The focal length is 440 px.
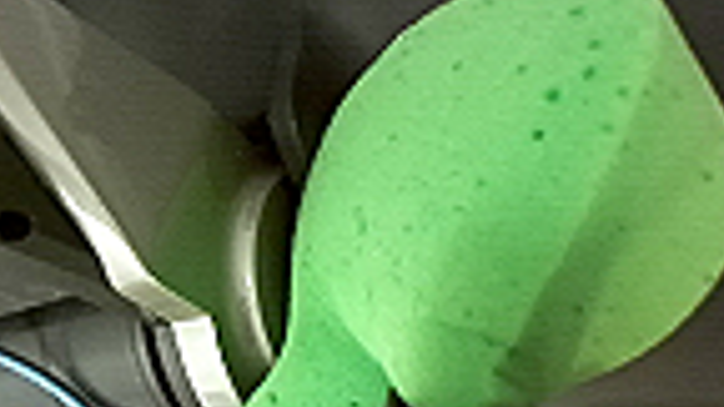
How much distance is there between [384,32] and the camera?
196mm

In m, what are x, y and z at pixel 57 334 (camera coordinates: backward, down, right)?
(-0.162, 0.049, -0.114)

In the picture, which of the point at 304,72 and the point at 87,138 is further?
the point at 304,72

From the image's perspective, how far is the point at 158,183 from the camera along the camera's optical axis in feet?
0.43

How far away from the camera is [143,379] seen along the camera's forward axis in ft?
0.49

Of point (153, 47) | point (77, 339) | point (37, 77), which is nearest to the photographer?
point (37, 77)

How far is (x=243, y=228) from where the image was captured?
0.15m

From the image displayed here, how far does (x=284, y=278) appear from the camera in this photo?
158 mm

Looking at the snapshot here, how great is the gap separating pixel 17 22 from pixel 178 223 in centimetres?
6.6

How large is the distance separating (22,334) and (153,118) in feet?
0.34

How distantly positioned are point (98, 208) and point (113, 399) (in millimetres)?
82

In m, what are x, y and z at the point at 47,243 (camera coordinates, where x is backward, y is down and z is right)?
(-0.113, 0.010, -0.081)

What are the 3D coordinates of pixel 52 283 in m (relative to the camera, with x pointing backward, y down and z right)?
(-0.121, 0.022, -0.086)

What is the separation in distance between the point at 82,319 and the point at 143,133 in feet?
0.25

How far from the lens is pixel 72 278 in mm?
118

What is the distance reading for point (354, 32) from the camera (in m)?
0.20

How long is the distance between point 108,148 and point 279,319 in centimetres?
7.5

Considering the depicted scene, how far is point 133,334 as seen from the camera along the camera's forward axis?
14.8 centimetres

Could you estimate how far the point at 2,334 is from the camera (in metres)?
0.17

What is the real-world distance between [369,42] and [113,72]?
10.9cm

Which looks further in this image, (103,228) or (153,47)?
(153,47)

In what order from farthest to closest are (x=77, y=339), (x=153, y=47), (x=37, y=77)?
(x=153, y=47), (x=77, y=339), (x=37, y=77)
